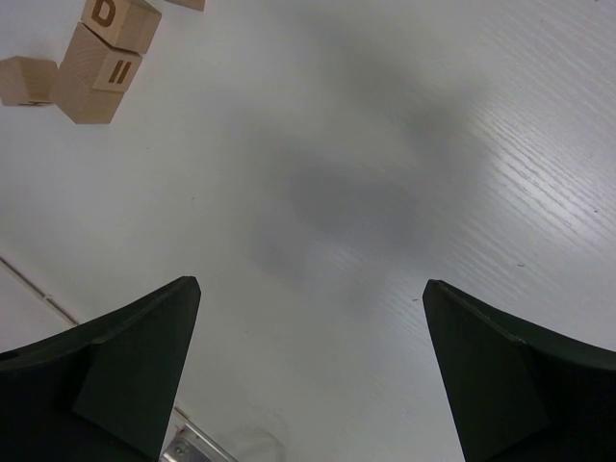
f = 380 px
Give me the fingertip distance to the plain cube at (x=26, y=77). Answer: It measures 27.2 centimeters.
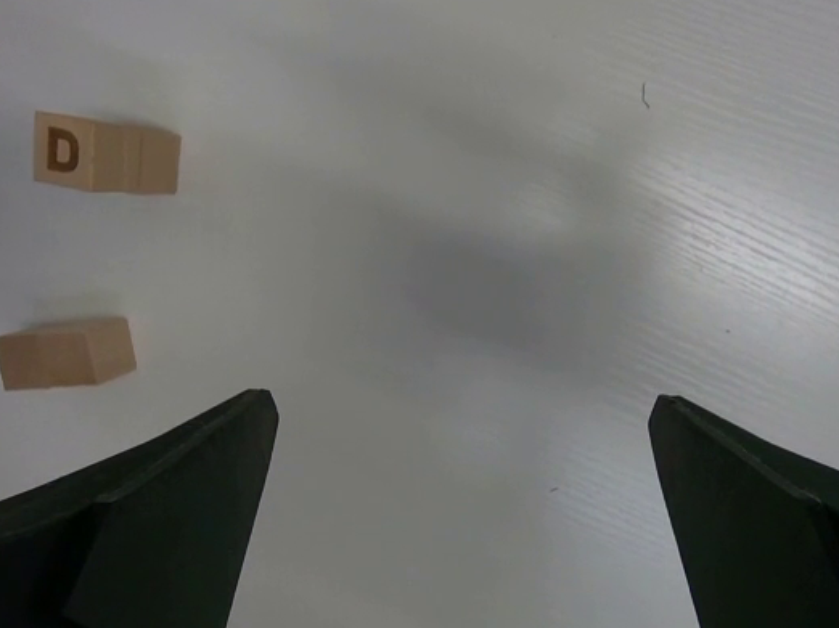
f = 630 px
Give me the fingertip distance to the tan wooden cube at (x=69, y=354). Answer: It measures 26.8 centimeters.
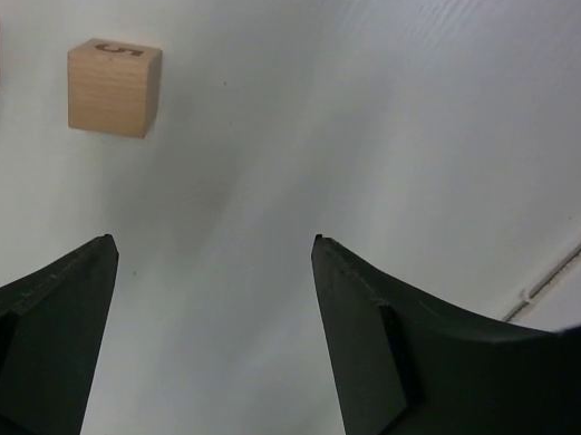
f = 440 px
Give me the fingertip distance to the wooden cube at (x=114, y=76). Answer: It measures 7.2 centimeters.
